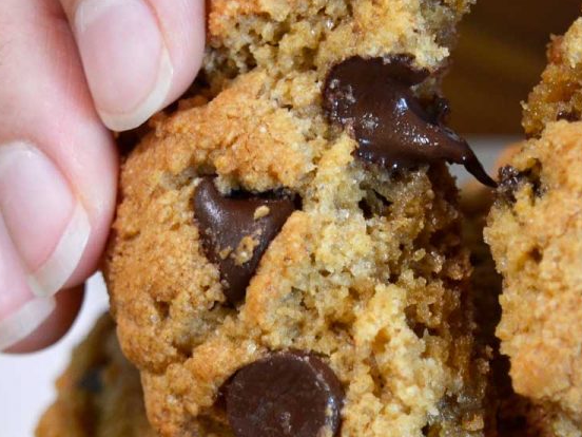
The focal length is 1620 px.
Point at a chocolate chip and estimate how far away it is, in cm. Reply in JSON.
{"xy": [394, 115], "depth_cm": 13.9}
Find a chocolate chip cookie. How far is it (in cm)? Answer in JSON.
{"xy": [315, 239], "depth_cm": 13.7}
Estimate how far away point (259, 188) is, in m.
0.140
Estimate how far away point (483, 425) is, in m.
0.143
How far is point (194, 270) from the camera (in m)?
0.140
